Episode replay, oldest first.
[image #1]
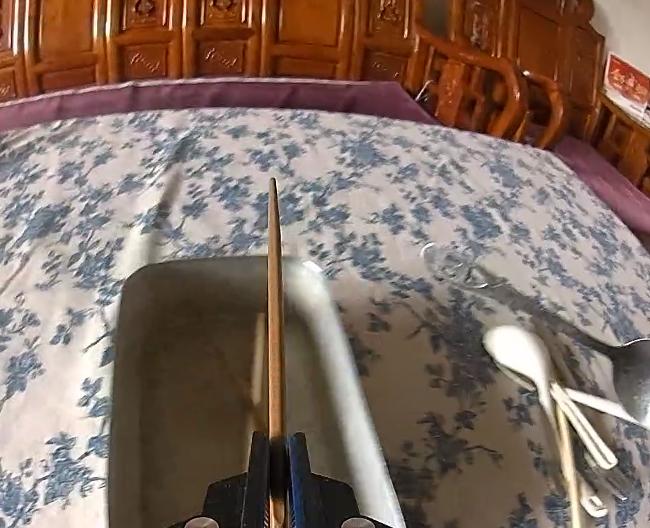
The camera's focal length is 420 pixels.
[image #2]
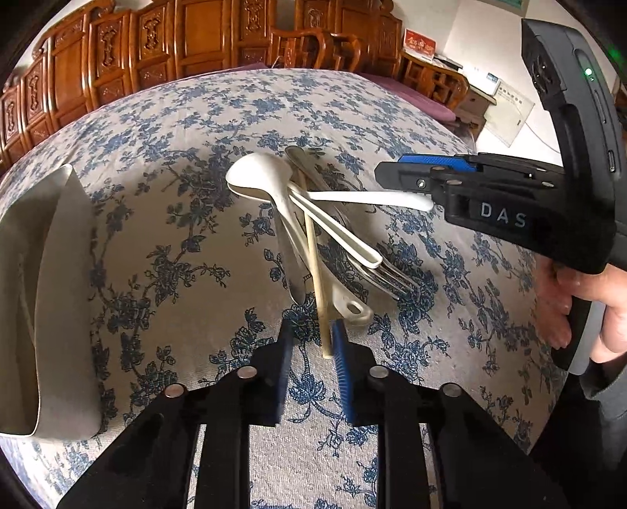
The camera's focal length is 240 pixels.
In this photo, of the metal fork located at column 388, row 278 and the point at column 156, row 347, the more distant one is the metal fork located at column 388, row 278.
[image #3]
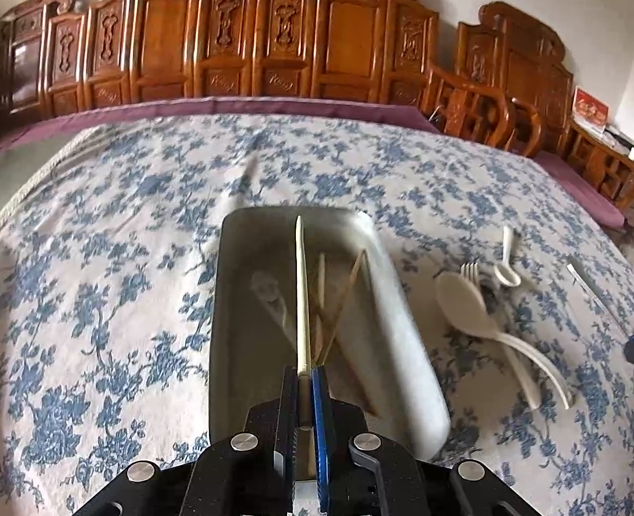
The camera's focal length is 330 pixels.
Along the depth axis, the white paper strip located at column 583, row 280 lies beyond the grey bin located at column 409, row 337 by 16.0cm.
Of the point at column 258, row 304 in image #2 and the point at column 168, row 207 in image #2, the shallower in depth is the point at column 258, row 304 in image #2.
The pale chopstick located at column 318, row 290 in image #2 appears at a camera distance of 13.9cm.
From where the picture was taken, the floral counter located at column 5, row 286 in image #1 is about 27.6cm away.
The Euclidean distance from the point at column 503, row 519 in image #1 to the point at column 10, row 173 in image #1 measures 60.0cm.
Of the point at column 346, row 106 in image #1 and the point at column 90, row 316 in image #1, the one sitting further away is the point at column 346, row 106 in image #1.
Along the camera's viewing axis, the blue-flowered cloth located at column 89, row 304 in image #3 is 23.6cm out.
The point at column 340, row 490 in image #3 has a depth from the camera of 6.4cm.
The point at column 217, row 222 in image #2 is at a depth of 16.3cm.
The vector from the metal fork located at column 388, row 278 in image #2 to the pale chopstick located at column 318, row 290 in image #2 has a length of 5.3cm.
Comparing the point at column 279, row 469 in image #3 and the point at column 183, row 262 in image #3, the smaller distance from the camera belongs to the point at column 279, row 469 in image #3.
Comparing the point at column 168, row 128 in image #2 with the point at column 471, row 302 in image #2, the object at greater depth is the point at column 168, row 128 in image #2.
